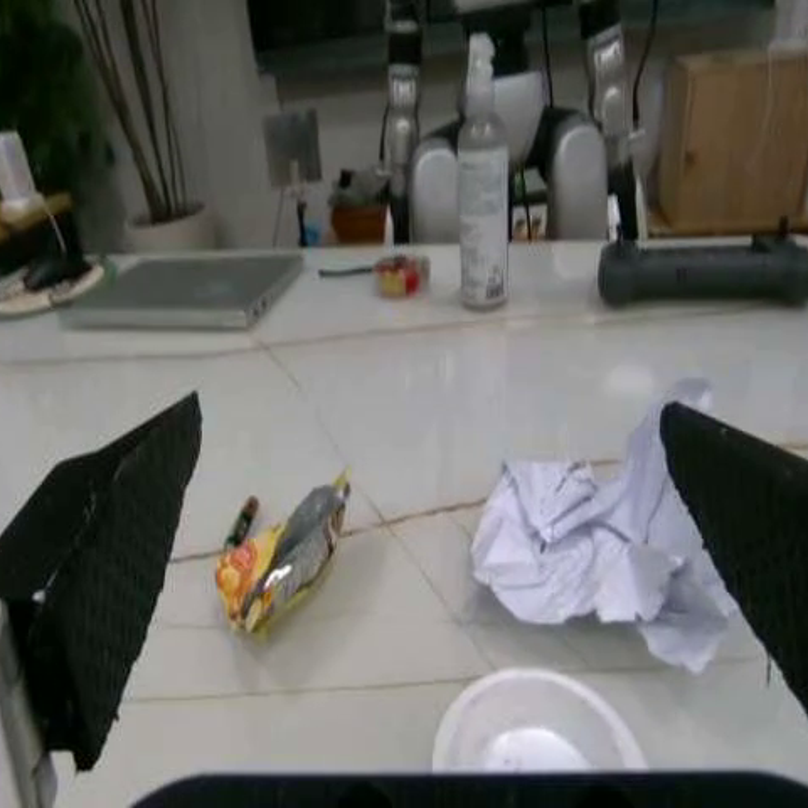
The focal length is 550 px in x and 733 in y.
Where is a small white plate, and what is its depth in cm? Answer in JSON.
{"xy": [522, 719], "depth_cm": 27.0}
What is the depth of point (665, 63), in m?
1.970
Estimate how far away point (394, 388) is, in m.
0.542
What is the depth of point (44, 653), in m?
0.070
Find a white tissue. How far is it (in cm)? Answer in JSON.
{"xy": [568, 546], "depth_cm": 33.3}
